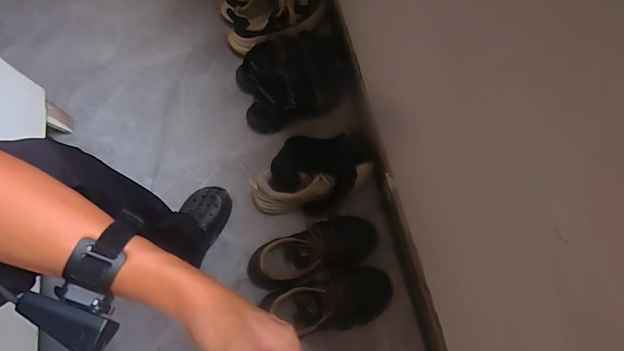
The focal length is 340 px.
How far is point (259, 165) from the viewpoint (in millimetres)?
885

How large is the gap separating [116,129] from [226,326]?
0.95 meters

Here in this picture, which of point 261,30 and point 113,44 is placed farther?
point 113,44

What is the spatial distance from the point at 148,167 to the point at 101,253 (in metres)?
0.75

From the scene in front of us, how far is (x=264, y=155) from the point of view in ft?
2.93

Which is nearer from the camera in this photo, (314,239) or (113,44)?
(314,239)

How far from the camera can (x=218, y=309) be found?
10.72 inches

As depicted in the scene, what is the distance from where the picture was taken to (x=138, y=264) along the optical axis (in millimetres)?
270

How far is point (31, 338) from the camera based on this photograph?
717 millimetres

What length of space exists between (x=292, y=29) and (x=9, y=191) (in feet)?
2.84

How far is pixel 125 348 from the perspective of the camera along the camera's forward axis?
78.5 centimetres

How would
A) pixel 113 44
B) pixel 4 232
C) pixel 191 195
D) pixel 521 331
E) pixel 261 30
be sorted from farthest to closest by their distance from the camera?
pixel 113 44
pixel 261 30
pixel 191 195
pixel 521 331
pixel 4 232

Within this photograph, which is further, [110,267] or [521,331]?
[521,331]

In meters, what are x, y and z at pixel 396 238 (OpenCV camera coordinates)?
(0.200, 0.150, 0.796)

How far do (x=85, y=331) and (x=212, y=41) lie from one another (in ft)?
3.23

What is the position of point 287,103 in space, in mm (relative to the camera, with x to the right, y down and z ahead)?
(-63, -185, 868)

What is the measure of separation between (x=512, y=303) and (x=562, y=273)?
0.11m

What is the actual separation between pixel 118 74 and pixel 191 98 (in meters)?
0.28

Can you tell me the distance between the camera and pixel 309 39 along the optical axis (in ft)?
3.00

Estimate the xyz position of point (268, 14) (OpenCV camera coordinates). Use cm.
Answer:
(-12.2, -44.6, 93.2)

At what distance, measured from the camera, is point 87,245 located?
0.854 ft

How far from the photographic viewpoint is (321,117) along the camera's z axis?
0.93m

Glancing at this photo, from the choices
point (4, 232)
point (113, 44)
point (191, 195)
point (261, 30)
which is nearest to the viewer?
point (4, 232)
